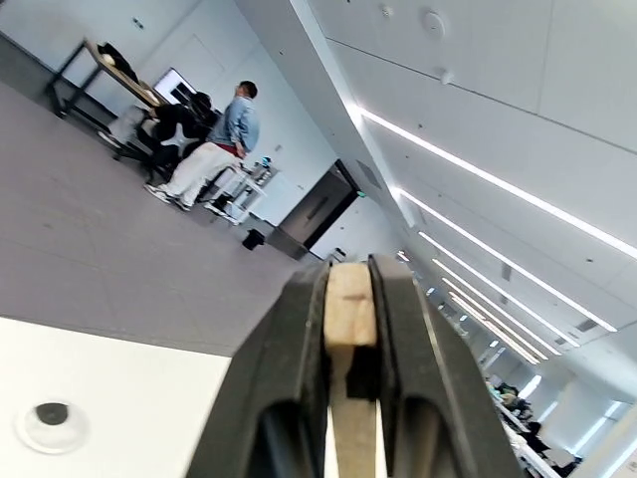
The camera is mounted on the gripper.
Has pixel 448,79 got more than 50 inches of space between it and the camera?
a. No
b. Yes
b.

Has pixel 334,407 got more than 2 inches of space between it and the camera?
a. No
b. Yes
b.

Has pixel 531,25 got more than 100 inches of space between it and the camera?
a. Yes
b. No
b.

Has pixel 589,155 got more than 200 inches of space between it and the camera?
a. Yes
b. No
b.

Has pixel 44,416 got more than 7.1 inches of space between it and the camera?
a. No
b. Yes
b.

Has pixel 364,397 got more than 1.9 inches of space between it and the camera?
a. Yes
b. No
a.

